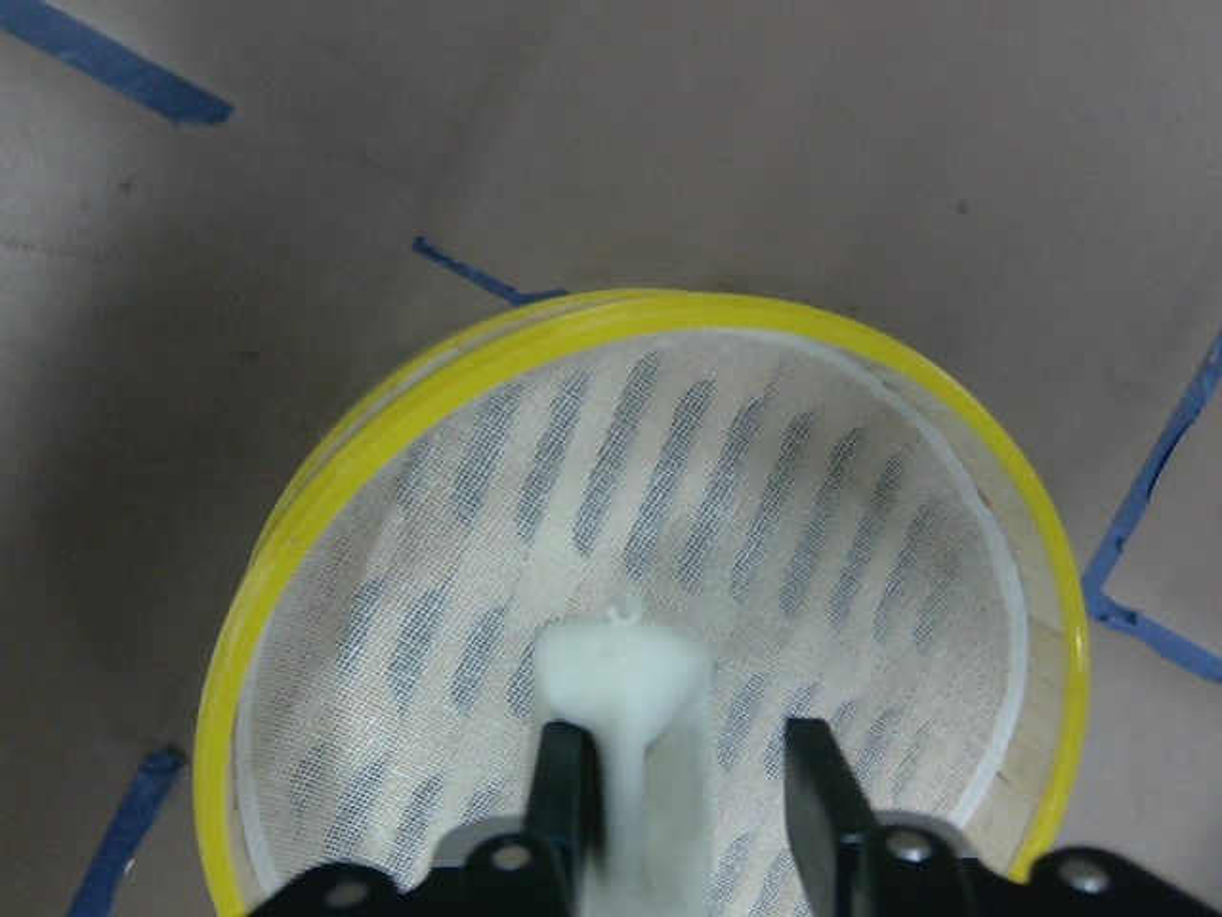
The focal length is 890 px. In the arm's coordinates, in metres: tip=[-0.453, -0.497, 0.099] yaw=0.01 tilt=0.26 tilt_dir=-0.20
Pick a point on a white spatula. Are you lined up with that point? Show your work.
White spatula: at (621, 690)
Where the gripper would land: (680, 773)
Error right in the picture ≈ -0.010 m
Error up in the picture ≈ 0.016 m
Picture right, in the arm's axes = (cos(yaw), sin(yaw)) = (cos(0.01), sin(0.01)) = (1.000, 0.010)
Picture up, in the arm's axes = (-sin(yaw), cos(yaw)) = (-0.010, 1.000)
Move = error right × picture right + error up × picture up = -0.010 × (1.000, 0.010) + 0.016 × (-0.010, 1.000) = (-0.010, 0.016) m
Target = tip + move = (-0.453, -0.497) + (-0.010, 0.016) = (-0.463, -0.481) m
Length of the move = √((-0.010)² + 0.016²) = 0.019 m
Lined up (within 0.02 m)? 0.019 < 0.02, so yes
